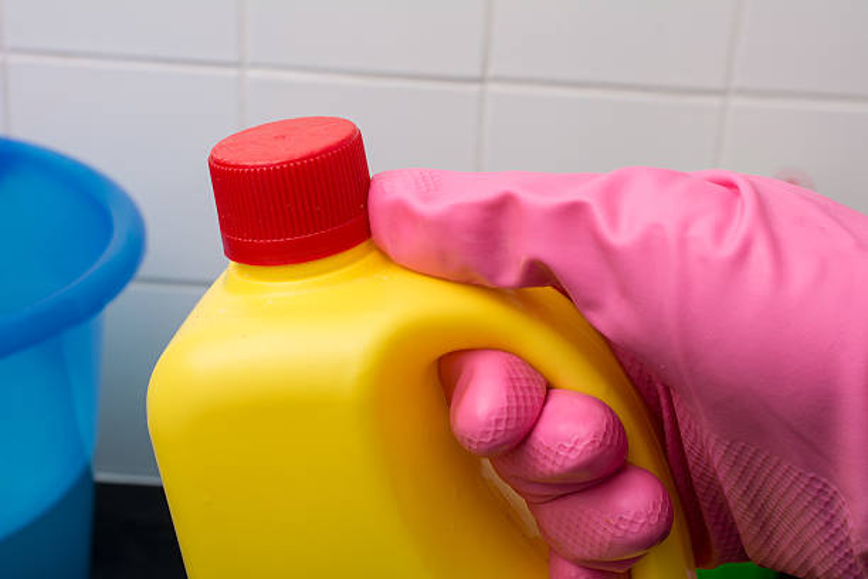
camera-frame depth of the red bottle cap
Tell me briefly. Depth: 35.7 cm.
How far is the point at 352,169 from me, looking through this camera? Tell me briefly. About 36.8 cm from the camera.
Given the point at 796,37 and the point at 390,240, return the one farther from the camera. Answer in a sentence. That's the point at 796,37.
